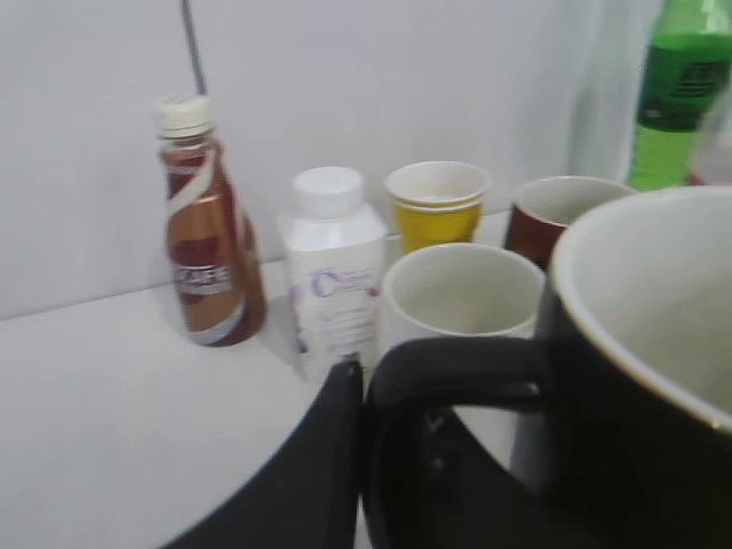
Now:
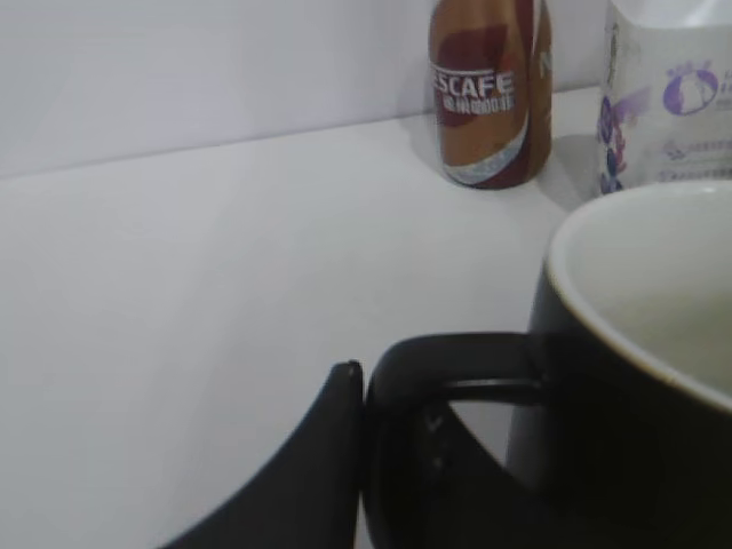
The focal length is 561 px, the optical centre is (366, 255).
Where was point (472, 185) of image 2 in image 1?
[210, 344]
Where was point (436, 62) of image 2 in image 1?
[171, 259]
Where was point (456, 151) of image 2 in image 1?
[194, 321]
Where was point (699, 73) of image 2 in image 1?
[327, 274]
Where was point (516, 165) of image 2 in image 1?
[240, 327]
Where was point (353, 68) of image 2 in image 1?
[107, 253]
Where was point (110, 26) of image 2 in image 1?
out of view
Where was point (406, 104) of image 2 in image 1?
[157, 278]
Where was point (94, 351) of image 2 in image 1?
out of view
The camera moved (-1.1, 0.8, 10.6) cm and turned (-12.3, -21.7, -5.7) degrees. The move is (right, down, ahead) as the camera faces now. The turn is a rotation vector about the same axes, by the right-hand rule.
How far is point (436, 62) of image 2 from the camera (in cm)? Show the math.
In image 1: (171, 259)
Lens distortion: small
With the camera's turn undone = (171, 259) rotated by (12.3, 21.7, 5.7) degrees = (396, 130)
Disparity in y = 130 - 62 = 68 px
Pixels from centre = 130 - 255 = -125 px
Depth = (focal length · move down - pixels from centre · move ahead) / disparity = (561 · 0.8 - (-125) · 10.6) / 68 = (448.8 - (-1325)) / 68 = 1773.8 / 68 = 26.1 cm
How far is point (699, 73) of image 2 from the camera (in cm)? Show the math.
In image 1: (327, 274)
Lens distortion: small
With the camera's turn undone = (327, 274) rotated by (12.3, 21.7, 5.7) degrees = (552, 156)
Disparity in x = 552 - 699 = -147 px
Pixels from centre = 552 - 366 = 186 px
Depth = (focal length · move right - pixels from centre · move ahead) / disparity = (561 · (-1.1) - 186 · 10.6) / (-147) = (-617.1 - 1971.6) / (-147) = -2588.7 / (-147) = 17.6 cm
